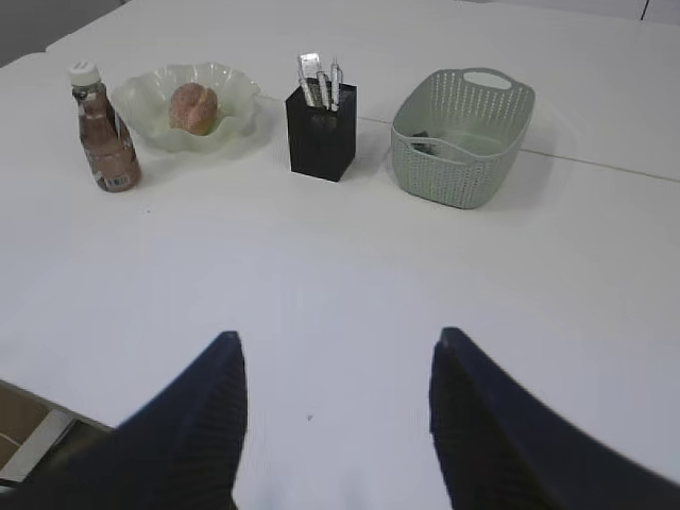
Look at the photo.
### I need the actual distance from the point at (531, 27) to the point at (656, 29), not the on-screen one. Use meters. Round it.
0.25

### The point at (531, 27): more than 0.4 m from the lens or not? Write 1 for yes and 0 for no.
1

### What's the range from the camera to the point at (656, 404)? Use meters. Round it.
0.46

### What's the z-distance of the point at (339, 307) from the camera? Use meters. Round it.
0.55

